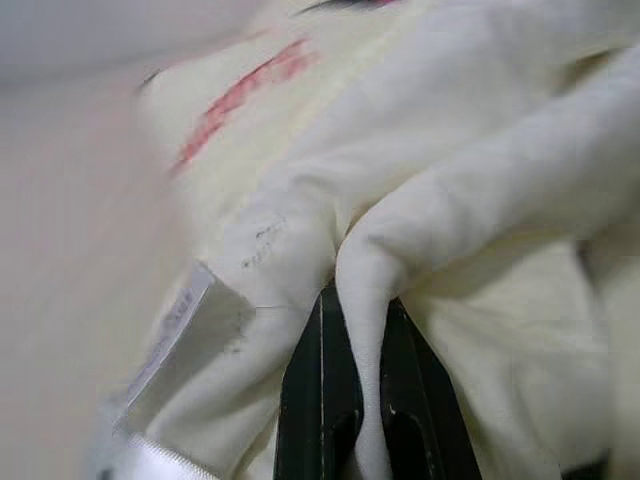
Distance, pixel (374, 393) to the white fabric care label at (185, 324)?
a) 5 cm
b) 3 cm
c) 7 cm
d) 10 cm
a
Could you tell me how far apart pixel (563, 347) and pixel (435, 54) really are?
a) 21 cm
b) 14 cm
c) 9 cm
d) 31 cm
c
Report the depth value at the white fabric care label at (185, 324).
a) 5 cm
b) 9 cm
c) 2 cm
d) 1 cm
b
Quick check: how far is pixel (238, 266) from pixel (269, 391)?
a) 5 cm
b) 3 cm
b
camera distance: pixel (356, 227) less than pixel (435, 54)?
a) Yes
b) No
a
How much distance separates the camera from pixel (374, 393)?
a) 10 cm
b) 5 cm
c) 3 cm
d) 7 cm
d
